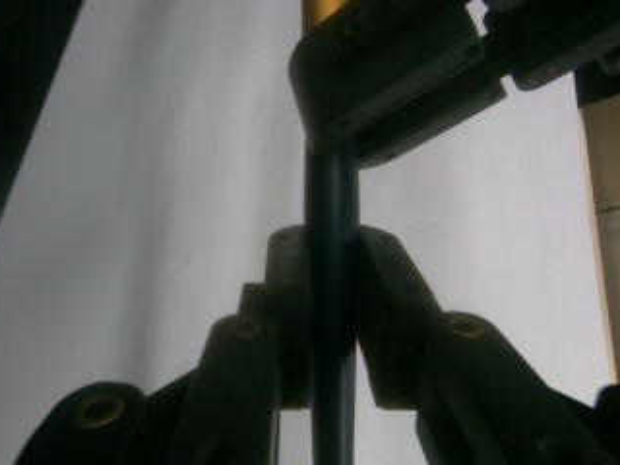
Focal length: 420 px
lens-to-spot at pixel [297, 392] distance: 7.8 cm
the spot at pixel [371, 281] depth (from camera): 8.5 cm
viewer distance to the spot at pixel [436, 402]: 6.7 cm
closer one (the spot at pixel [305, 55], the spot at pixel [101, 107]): the spot at pixel [305, 55]
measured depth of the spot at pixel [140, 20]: 15.3 cm
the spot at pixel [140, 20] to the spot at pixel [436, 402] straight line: 16.0 cm
